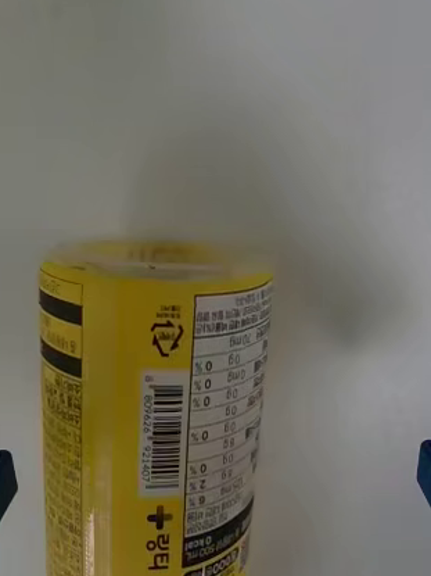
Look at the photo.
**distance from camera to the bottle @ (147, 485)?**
13.2 centimeters

